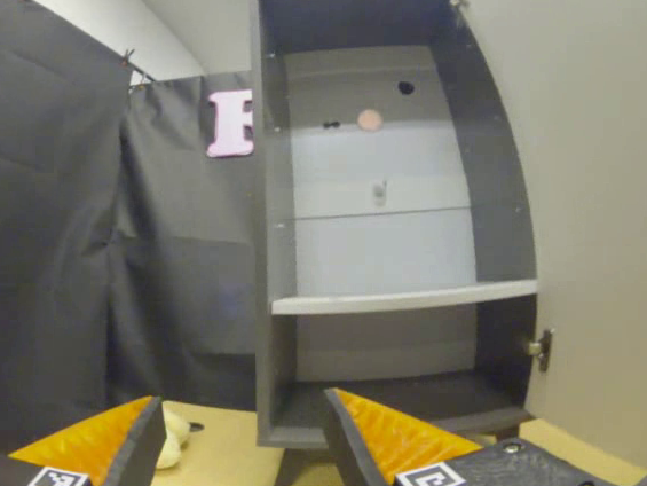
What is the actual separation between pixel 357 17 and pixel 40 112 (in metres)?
0.997

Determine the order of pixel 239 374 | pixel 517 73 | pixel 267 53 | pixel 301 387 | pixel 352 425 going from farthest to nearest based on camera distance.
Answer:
1. pixel 239 374
2. pixel 301 387
3. pixel 267 53
4. pixel 517 73
5. pixel 352 425

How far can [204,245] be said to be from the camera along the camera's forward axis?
1082mm

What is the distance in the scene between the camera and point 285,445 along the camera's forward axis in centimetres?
42.2

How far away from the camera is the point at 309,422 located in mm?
488

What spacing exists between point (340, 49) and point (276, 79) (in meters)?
0.270

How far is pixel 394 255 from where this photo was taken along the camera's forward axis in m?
0.721

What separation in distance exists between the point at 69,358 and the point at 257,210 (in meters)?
0.926

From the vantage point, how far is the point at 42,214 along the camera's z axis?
0.847 meters

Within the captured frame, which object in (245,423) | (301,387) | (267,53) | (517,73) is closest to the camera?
(517,73)

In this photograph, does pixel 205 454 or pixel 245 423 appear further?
pixel 245 423

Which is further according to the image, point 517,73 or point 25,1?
point 25,1

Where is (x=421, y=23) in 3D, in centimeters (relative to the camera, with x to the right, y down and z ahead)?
(25.2, -52.8, 65.7)

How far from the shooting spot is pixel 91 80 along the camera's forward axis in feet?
3.476

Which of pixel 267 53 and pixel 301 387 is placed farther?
pixel 301 387

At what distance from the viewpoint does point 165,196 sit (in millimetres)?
1130

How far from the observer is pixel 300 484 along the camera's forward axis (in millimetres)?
493

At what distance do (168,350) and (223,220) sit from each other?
1.639ft

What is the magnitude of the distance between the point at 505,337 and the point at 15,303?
114.9 cm

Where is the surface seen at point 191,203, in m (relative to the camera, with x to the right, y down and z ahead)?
(-0.428, -0.145, 1.131)

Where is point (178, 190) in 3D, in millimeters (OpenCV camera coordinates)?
(-484, -196, 1142)

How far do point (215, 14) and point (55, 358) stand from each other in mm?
2735

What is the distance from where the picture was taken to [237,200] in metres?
1.151
